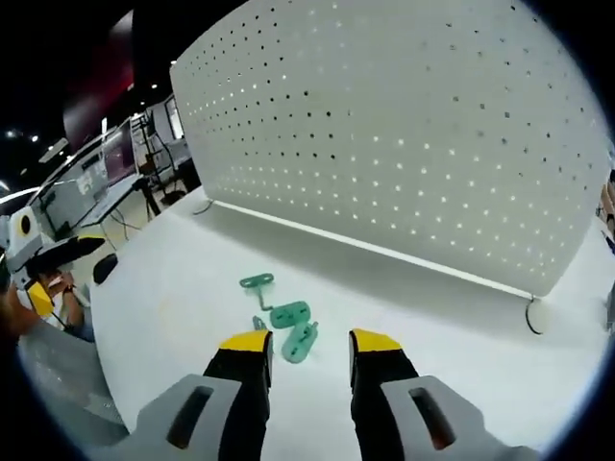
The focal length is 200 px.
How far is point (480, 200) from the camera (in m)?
0.15
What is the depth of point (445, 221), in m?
0.19
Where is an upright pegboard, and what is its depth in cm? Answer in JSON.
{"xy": [404, 124], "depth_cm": 15.4}
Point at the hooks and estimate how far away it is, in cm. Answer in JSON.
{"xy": [287, 325], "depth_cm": 20.3}
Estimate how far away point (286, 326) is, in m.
0.20
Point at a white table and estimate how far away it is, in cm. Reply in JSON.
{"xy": [173, 288], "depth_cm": 26.1}
